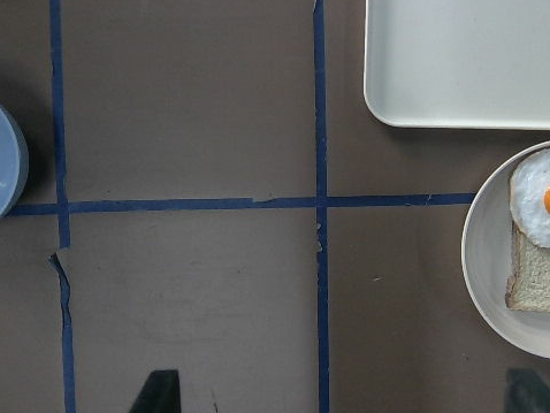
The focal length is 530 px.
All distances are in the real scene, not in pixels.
Question: How far are pixel (169, 260) and pixel (158, 70) from each other?
Answer: 177 mm

Question: depth of pixel (169, 260)
Answer: 506 mm

Question: What is the distance between the camera and pixel (216, 257)?
Answer: 504 mm

Question: Pixel (326, 147) to pixel (47, 60), how far?
Answer: 269 mm

Question: I want to know how far pixel (403, 117) is from pixel (216, 257).
Answer: 217 mm

